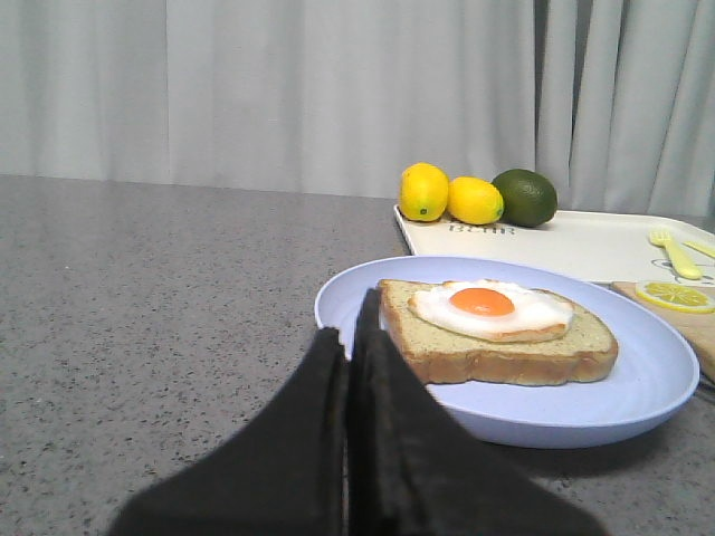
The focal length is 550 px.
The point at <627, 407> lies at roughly 29.9 centimetres from the camera.
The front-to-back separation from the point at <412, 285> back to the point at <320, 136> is 36.3 centimetres.
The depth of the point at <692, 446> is 28.0 centimetres.
